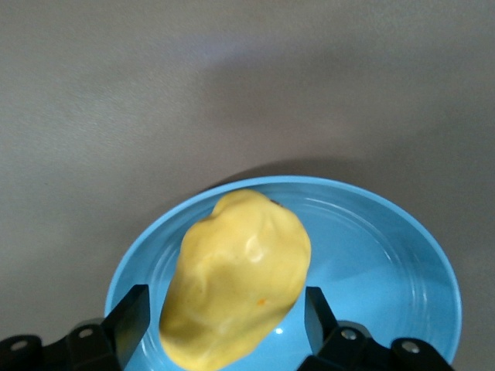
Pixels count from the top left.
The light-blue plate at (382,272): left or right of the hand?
right
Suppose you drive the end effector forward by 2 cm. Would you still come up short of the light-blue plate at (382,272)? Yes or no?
no
